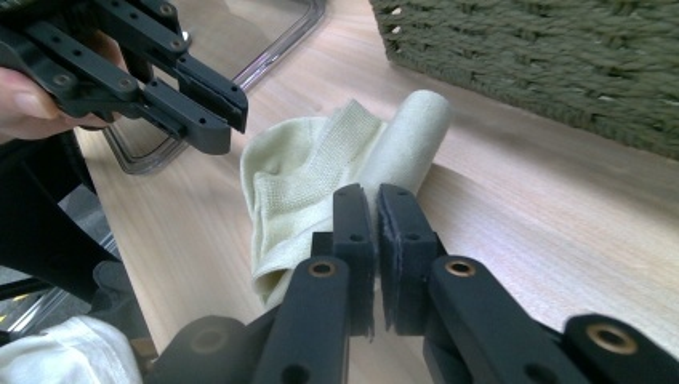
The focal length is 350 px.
Query: Tell me the distance from the viewpoint to point <260, 234>. Tell me briefly.
Result: Around 14.0 centimeters.
Query: Camera-to-point <31, 327> range? Tell me briefly.
Result: Approximately 118.8 centimeters.
Query: Who's farther from the camera here, point <140, 364> or point <514, 84>? Answer in a sentence.
Result: I'd go with point <140, 364>.
Query: What's nearer the camera in this picture, point <273, 181> or point <351, 95>? Answer in a sentence.
Result: Point <273, 181> is nearer.
Query: I'd like to know the distance between point <31, 327> and point <351, 95>. Answer in a sentence.
Result: It comes to 153.8 centimeters.
Query: What is the depth value of point <482, 340>? Answer in a sentence.
Result: I'd estimate 4.9 centimeters.
Query: Point <273, 181> to point <260, 234>, how far? Answer in a sentence.
Result: It's about 2.5 centimeters.
